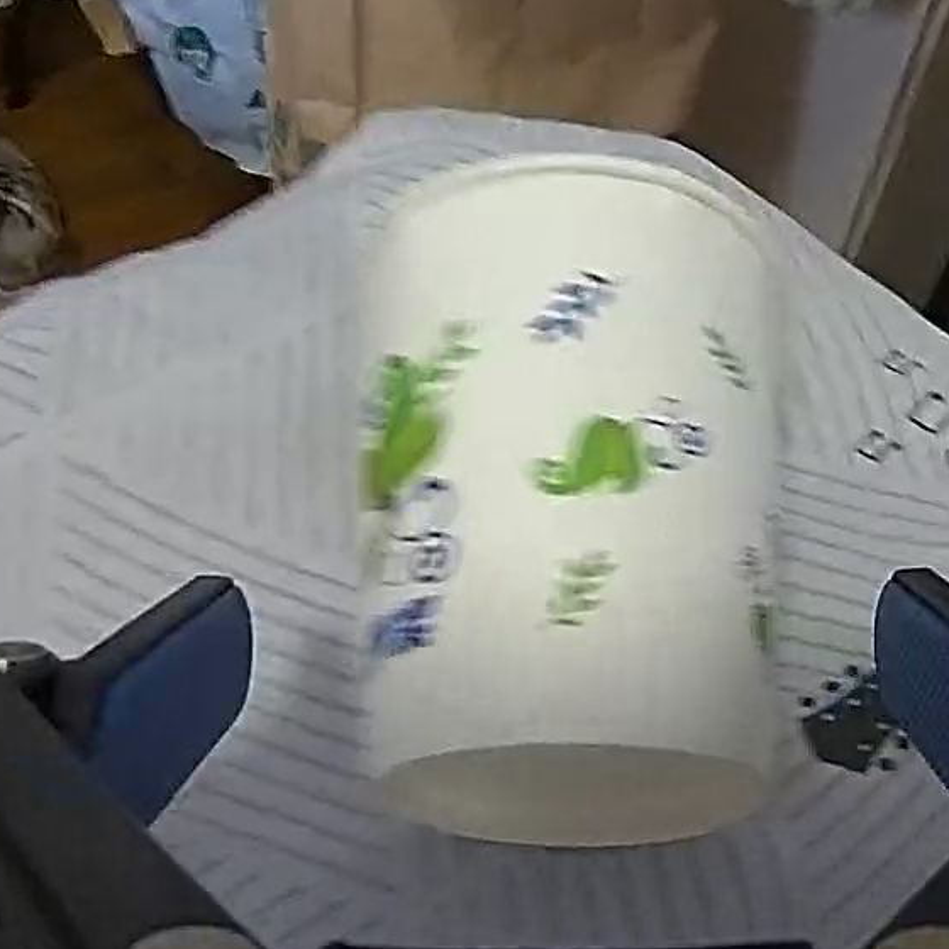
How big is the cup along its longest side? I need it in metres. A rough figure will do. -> Approximately 0.10 metres
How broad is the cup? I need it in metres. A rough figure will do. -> Approximately 0.06 metres
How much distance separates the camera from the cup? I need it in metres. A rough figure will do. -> Approximately 0.15 metres
